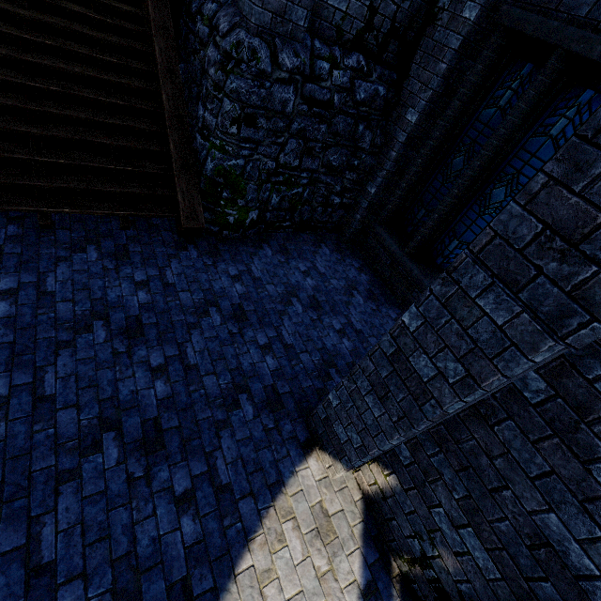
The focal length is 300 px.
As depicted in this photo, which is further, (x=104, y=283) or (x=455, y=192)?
(x=455, y=192)

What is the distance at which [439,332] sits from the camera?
2244 millimetres

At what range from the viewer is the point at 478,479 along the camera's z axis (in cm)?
242

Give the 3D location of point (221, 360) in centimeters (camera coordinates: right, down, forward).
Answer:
(-111, 83, 420)

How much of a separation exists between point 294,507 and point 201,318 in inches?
108

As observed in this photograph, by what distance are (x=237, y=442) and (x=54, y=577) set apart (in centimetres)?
177

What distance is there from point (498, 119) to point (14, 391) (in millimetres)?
7605

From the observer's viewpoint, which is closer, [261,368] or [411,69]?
[261,368]

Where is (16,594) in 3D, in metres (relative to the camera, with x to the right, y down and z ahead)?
(-2.18, 2.26, 2.30)

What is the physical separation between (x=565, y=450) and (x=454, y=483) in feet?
3.26

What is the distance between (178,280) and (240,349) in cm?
158

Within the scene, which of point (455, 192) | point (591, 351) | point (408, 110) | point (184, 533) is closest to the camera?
point (591, 351)

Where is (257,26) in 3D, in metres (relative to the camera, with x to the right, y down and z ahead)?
(-0.60, -3.82, 4.19)

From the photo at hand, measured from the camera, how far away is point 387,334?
267cm

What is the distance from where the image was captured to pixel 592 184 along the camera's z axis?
1.47 metres

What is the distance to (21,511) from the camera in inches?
102

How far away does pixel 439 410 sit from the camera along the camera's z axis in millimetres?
2307

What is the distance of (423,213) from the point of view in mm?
6293

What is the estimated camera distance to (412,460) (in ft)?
9.71

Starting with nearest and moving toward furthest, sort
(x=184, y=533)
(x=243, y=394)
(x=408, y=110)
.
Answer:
(x=184, y=533)
(x=243, y=394)
(x=408, y=110)

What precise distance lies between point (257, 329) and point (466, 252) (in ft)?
11.1

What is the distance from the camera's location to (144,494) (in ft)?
9.71

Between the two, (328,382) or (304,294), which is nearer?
(328,382)
